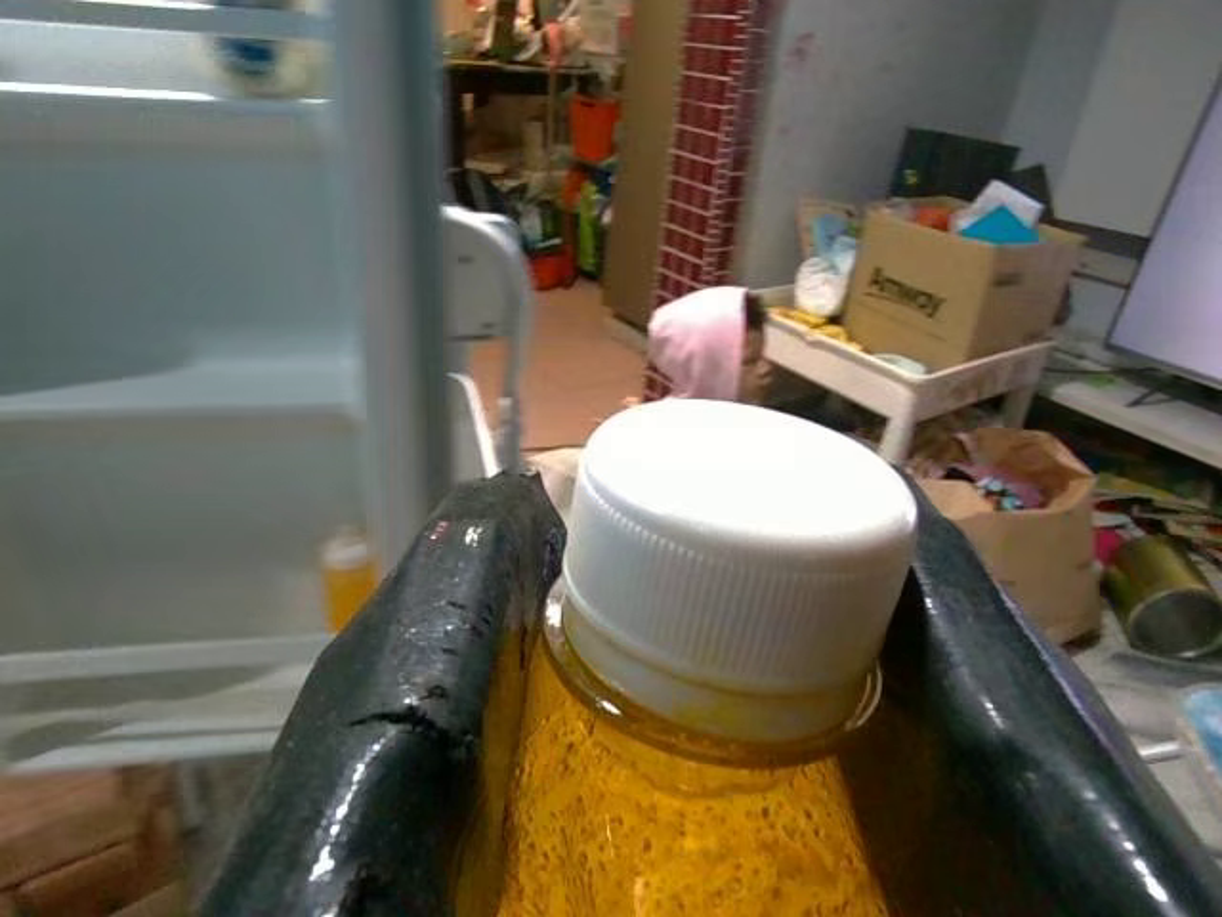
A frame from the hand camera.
[request] I need the width of the white cap near (739, 553).
[reply] Close to 2.8 cm.
[request] Do you think the white cap near (739, 553) or the orange juice bottle near (350, 574) is closer to the camera?
[reply] The white cap, it seems.
[request] Estimate the real-world distance between the orange juice bottle near (350, 574) and the white cap near (739, 553).
[reply] 65.4 cm
